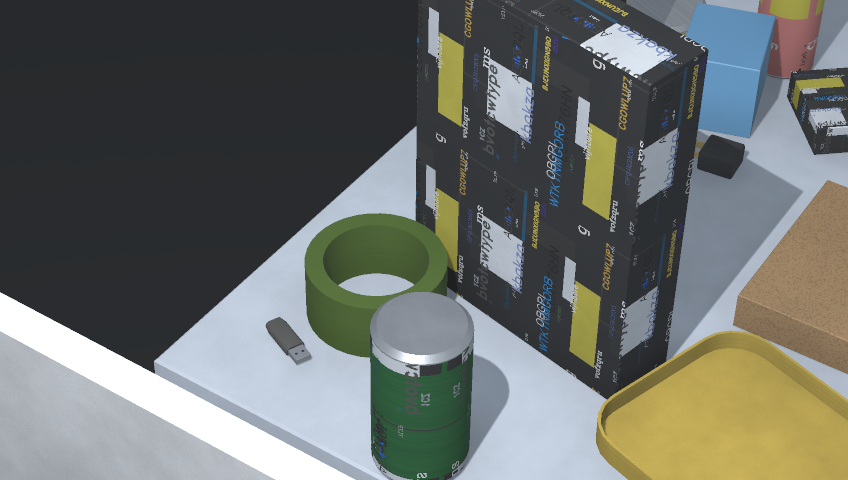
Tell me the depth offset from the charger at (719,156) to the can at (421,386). -0.30 metres
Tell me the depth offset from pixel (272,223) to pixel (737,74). -0.96 metres
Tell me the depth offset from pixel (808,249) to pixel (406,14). 1.43 metres
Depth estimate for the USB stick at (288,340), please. 1.34 metres
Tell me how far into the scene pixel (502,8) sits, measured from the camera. 1.20 metres
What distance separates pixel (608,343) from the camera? 1.28 metres
